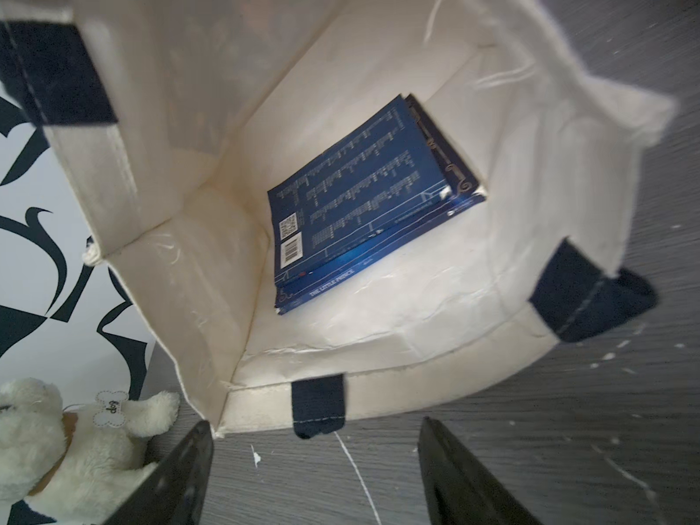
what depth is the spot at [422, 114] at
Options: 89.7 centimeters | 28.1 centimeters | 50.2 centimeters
28.1 centimeters
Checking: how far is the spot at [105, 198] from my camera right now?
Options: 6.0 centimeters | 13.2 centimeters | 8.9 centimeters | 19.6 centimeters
13.2 centimeters
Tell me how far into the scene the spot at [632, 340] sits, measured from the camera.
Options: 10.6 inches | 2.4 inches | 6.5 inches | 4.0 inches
6.5 inches
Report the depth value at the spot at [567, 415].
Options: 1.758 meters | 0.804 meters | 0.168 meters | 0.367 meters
0.168 meters
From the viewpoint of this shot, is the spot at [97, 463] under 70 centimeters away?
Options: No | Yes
Yes
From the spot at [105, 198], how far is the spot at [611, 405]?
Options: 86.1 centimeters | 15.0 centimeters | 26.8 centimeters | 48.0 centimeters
26.8 centimeters
